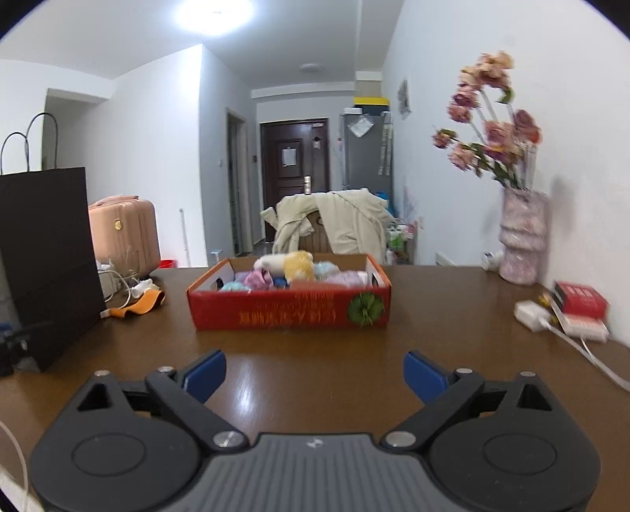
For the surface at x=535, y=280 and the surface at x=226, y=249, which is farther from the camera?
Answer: the surface at x=226, y=249
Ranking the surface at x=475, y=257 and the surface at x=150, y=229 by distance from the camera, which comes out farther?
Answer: the surface at x=475, y=257
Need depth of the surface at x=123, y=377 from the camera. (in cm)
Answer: about 33 centimetres
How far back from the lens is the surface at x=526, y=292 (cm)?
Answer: about 57 centimetres
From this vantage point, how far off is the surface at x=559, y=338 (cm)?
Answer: about 37 centimetres
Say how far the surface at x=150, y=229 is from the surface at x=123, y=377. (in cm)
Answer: about 56 centimetres
